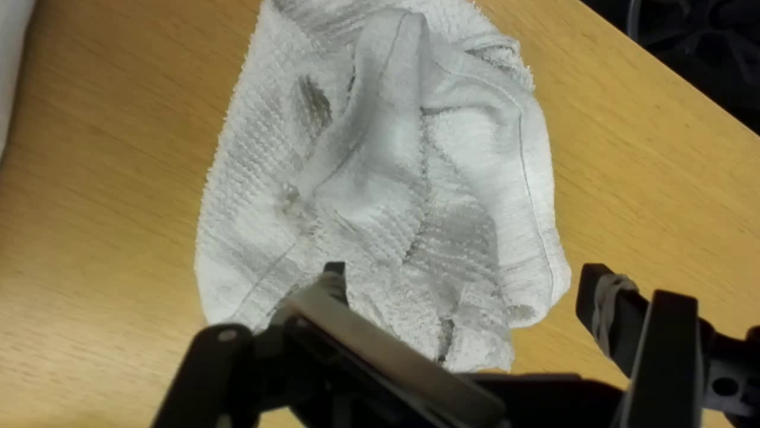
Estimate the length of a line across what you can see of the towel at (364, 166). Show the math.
Real size ≈ 17.8 cm
Opposite edges: (219, 137), (553, 204)
Apparent size = √((553 − 219)² + (204 − 137)²) = 341 px
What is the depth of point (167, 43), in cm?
21.0
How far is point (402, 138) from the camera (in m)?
0.196
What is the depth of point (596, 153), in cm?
26.1
